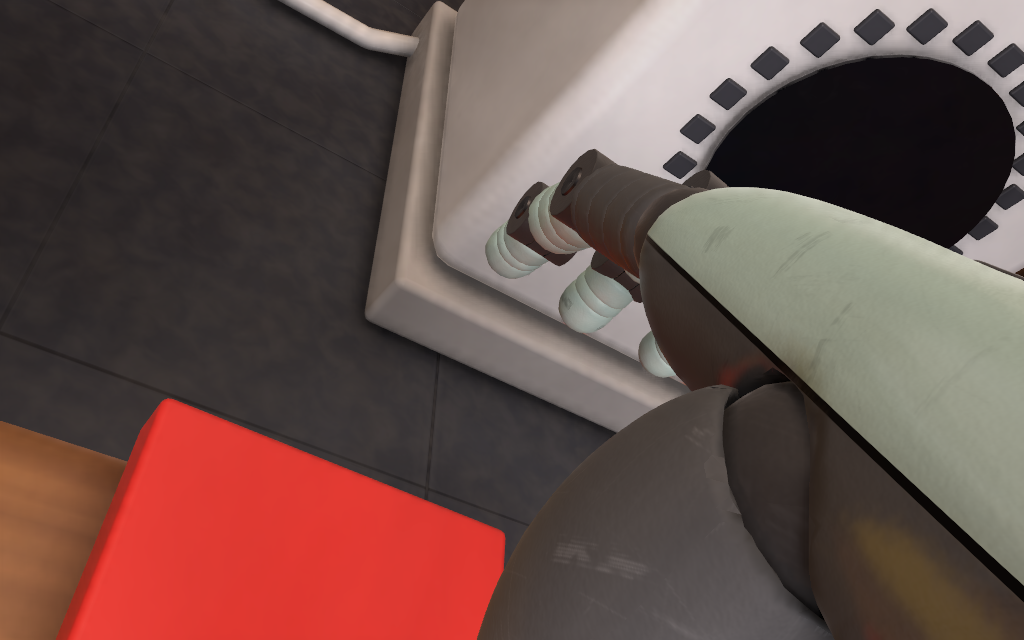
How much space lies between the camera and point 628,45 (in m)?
1.08

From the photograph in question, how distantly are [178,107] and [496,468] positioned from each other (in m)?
0.78

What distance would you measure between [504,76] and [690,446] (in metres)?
1.36

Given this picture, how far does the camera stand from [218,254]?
128.4 centimetres

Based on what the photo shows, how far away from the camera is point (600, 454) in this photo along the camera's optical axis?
85 mm

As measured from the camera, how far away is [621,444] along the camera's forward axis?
0.08m

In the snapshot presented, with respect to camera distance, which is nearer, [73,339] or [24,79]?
[73,339]

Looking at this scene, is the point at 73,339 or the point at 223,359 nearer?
the point at 73,339

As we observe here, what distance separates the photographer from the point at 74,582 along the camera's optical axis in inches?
6.46

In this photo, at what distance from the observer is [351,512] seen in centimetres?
19.0

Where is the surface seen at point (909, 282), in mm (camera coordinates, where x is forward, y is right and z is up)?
(76, 35, 3)

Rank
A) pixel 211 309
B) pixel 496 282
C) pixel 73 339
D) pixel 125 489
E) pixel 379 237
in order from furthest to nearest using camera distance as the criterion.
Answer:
pixel 379 237, pixel 496 282, pixel 211 309, pixel 73 339, pixel 125 489

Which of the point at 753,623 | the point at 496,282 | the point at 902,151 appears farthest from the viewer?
the point at 496,282

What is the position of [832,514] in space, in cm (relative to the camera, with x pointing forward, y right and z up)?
(6.6, 2.5, -1.5)

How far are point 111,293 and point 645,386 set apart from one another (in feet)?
2.91

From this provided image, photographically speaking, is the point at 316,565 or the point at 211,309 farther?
the point at 211,309

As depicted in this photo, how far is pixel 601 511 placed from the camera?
0.08 meters

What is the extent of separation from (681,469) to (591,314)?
13.7 cm

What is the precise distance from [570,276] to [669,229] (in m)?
1.26

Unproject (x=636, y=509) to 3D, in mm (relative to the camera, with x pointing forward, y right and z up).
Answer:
(77, 11, -17)

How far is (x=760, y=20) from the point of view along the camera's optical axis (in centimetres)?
103.3

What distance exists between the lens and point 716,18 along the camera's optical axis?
1.03m

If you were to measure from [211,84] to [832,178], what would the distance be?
1015 millimetres
